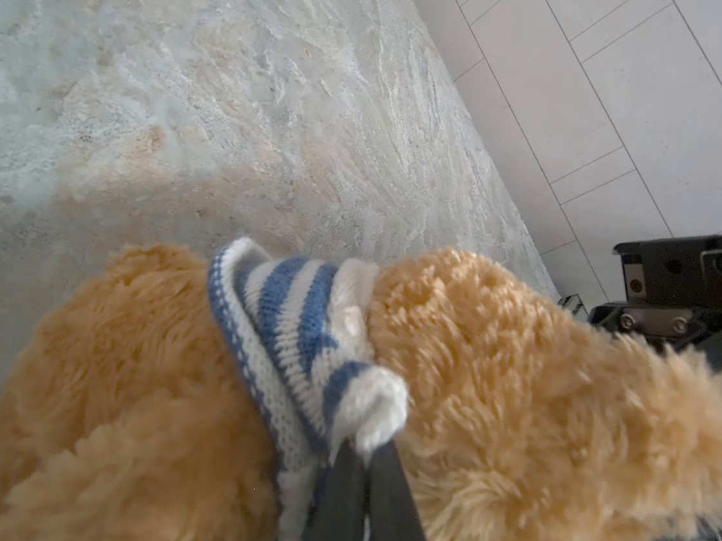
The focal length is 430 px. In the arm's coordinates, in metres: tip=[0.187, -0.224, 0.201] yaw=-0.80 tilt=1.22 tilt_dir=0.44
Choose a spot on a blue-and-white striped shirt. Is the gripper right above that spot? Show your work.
Blue-and-white striped shirt: at (297, 335)
Spot straight below the gripper: (307, 472)
Offset right in the picture ≈ -0.006 m
Offset up in the picture ≈ 0.031 m
Picture right, in the arm's axes = (cos(yaw), sin(yaw)) = (cos(-0.80), sin(-0.80)) = (0.697, -0.717)
Picture up, in the arm's axes = (-sin(yaw), cos(yaw)) = (0.717, 0.697)
Move = offset right × picture right + offset up × picture up = -0.006 × (0.697, -0.717) + 0.031 × (0.717, 0.697) = (0.018, 0.026) m
Target = tip + move = (0.187, -0.224) + (0.018, 0.026) = (0.205, -0.198) m
Length of the move = √(0.018² + 0.026²) = 0.032 m
Lined up (within 0.02 m)? 0.032 ≥ 0.02, so no
